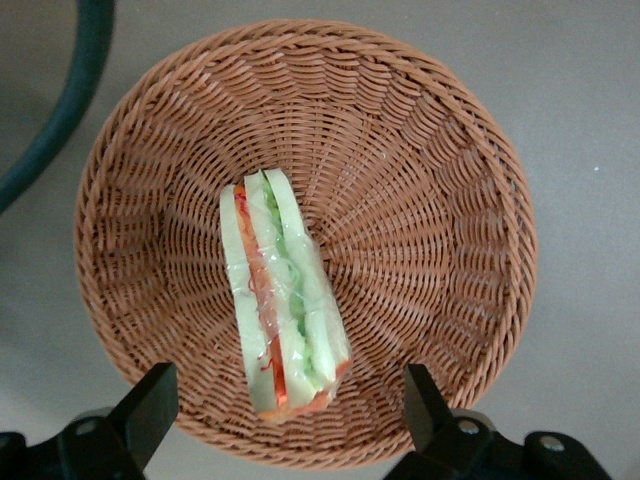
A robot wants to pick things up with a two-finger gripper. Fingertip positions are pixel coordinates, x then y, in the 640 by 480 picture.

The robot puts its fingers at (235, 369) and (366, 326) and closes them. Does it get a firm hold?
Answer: Yes

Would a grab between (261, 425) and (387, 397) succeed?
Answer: No

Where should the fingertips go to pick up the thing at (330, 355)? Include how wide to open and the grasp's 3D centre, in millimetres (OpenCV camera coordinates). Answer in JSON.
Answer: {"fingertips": [[226, 343], [355, 305]], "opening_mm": 76, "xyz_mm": [-18, 43, 211]}

